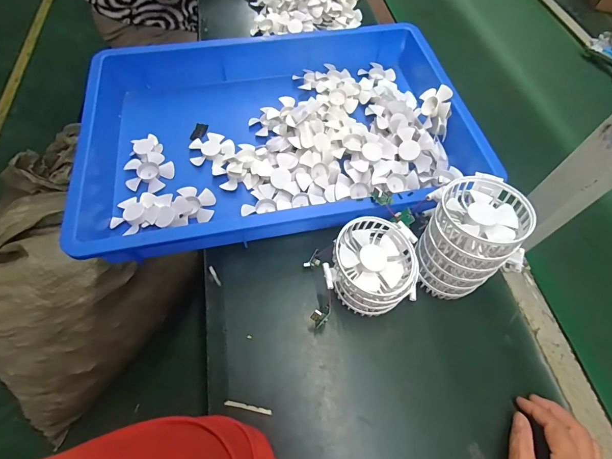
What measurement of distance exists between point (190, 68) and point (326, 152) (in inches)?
11.54

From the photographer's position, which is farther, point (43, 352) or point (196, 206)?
point (43, 352)

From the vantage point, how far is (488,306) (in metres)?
0.443

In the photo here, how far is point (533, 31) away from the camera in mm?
729

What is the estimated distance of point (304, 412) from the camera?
1.300 ft

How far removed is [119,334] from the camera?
2.866 ft

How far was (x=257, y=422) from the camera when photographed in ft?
1.279

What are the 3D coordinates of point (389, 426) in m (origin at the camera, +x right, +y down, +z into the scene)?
(0.093, 0.219, 0.394)

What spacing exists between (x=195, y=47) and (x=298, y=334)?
48.9 cm

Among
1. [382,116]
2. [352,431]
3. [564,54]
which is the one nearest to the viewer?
[352,431]

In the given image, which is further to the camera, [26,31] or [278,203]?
[26,31]

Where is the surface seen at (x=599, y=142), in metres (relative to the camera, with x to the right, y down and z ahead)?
(0.273, -0.081, 0.312)

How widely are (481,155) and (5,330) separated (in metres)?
1.031

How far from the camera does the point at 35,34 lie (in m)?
1.608

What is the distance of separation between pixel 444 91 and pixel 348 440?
19.46 inches

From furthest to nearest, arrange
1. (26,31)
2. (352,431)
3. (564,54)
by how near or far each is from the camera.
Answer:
(26,31), (564,54), (352,431)

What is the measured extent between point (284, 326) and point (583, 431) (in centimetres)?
32.7

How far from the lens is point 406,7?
755mm

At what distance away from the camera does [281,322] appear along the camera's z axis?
44.1cm

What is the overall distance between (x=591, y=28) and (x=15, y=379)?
1.549 meters

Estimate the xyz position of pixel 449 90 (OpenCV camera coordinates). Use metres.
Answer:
(0.221, -0.214, 0.513)

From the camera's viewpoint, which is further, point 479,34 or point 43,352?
point 43,352

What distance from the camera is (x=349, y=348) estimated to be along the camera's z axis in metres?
0.426
